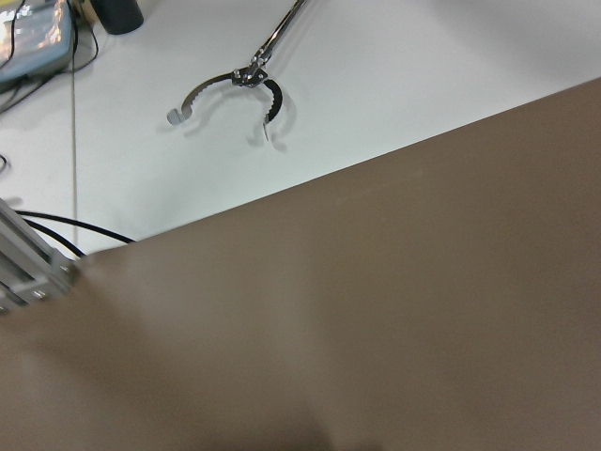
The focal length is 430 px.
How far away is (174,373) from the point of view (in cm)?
29.5

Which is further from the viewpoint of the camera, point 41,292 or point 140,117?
point 140,117

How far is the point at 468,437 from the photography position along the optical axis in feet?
0.83

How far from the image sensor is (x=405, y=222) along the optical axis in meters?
0.35

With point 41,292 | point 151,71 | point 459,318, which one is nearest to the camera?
point 459,318

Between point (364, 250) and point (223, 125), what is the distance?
0.945 ft

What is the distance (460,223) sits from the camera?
33.8 cm

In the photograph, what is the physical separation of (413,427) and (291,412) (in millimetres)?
74

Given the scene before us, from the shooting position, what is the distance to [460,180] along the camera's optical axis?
1.192ft

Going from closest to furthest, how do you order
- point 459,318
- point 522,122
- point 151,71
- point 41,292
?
point 459,318
point 41,292
point 522,122
point 151,71

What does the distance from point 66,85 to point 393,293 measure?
0.58m

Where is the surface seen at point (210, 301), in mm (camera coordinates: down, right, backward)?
(57, -68, -324)

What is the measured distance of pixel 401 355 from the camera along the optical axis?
0.935ft

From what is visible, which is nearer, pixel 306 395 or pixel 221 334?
pixel 306 395

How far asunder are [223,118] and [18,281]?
30.4 centimetres

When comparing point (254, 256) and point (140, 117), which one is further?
point (140, 117)

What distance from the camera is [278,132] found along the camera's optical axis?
520 millimetres

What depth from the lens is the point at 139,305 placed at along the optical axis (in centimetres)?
32.8

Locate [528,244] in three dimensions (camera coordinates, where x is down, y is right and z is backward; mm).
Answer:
(15, 167, -320)

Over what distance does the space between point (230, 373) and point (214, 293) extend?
6.3 cm

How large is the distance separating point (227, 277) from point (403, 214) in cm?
14.8

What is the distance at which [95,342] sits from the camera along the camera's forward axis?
1.029ft

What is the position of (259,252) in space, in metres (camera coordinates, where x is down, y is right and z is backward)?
(0.022, -0.033, -0.344)
